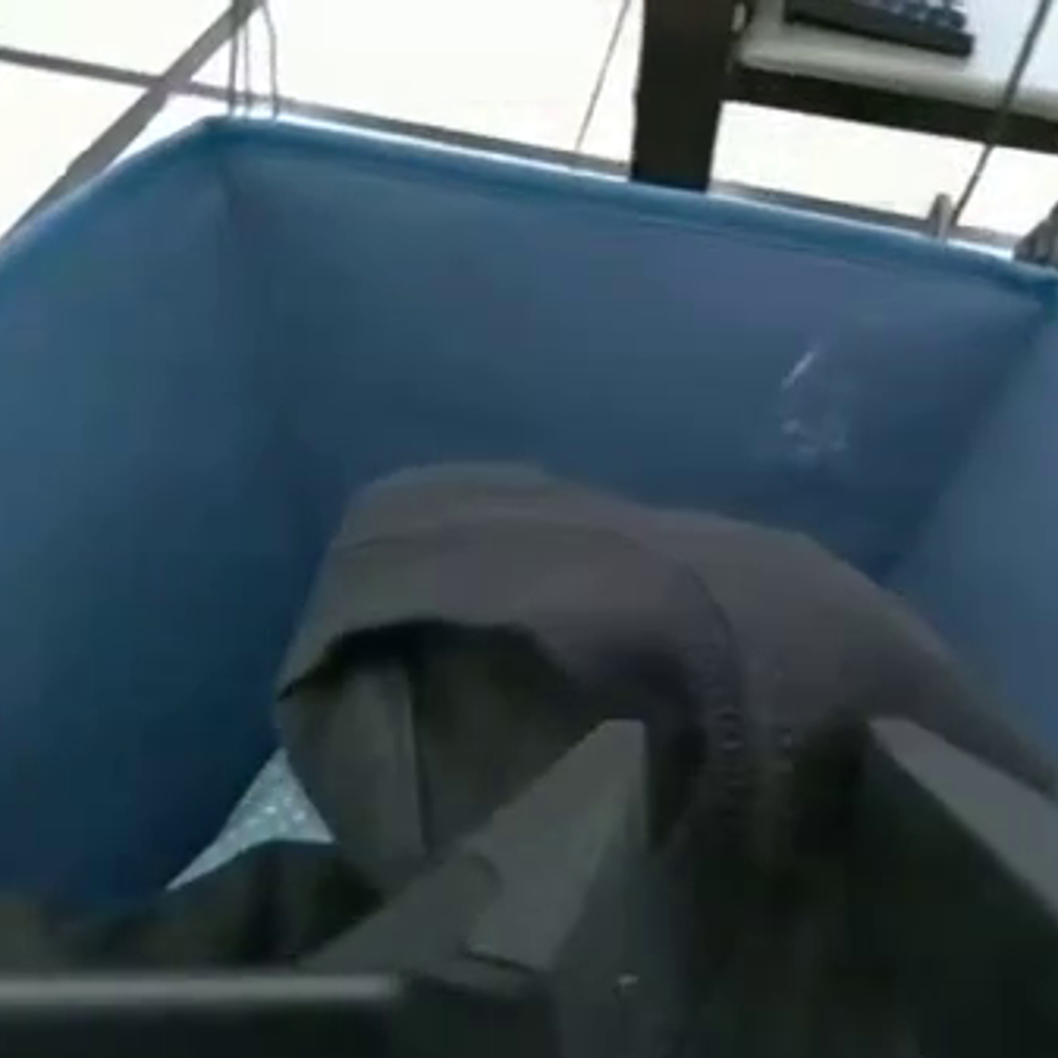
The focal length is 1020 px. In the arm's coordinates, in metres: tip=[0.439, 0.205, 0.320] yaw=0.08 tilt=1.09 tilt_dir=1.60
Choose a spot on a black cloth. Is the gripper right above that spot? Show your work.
Black cloth: at (745, 739)
Going straight down, the gripper lands at: (736, 782)
Error right in the image: about 0.001 m
Error up in the image: about 0.005 m
Image right, in the arm's axes = (cos(yaw), sin(yaw)) = (cos(0.08), sin(0.08)) = (0.997, 0.080)
Image up, in the arm's axes = (-sin(yaw), cos(yaw)) = (-0.080, 0.997)
Move = error right * image right + error up * image up = 0.001 * (0.997, 0.080) + 0.005 * (-0.080, 0.997) = (0.001, 0.005) m
Target = tip + move = (0.439, 0.205) + (0.001, 0.005) = (0.440, 0.210) m
Length of the move = sqrt(0.001^2 + 0.005^2) = 0.005 m
Lined up (within 0.02 m)? 0.005 < 0.02, so yes
